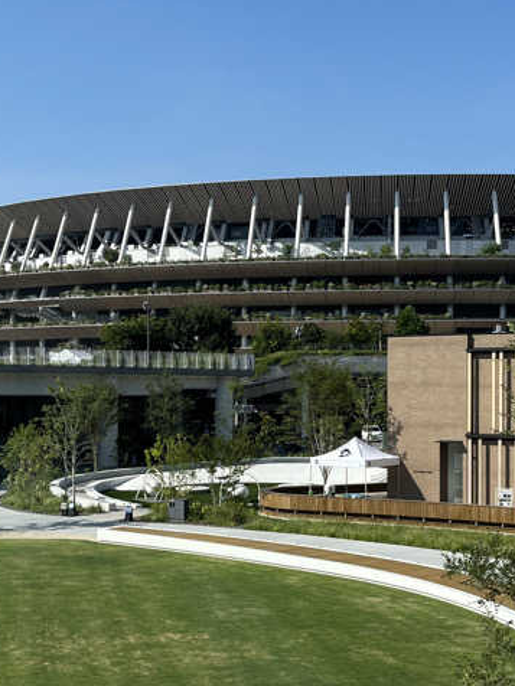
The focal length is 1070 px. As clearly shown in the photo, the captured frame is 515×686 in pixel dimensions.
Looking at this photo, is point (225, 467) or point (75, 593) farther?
point (225, 467)

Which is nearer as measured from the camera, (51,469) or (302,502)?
(302,502)

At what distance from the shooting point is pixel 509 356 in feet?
130

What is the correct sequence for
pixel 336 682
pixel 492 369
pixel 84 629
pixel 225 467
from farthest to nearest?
pixel 225 467 → pixel 492 369 → pixel 84 629 → pixel 336 682

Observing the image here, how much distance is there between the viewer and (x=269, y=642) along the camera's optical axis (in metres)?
25.6

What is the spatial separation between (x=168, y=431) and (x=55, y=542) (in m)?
26.4

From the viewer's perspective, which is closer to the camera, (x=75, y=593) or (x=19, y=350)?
(x=75, y=593)

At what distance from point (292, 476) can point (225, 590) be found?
69.8ft

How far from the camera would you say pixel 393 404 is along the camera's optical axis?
45563 millimetres

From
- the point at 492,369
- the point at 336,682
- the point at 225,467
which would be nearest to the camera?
the point at 336,682

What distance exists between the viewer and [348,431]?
58443mm

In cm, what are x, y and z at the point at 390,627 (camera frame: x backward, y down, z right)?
(-2680, 722, 336)

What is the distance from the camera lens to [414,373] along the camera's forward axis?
45151 millimetres

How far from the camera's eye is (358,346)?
260 ft

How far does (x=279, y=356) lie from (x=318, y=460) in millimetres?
32941

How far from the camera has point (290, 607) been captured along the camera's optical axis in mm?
28933

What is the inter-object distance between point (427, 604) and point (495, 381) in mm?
14247

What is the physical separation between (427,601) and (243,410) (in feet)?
152

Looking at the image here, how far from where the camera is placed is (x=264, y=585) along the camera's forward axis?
31.6 m

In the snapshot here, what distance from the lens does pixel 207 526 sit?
43.5 meters

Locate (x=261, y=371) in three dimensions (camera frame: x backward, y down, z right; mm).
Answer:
(-75805, 2059, 309)

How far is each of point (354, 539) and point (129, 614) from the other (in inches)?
516

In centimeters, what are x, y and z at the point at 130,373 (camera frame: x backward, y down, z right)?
(-7025, 210, -830)
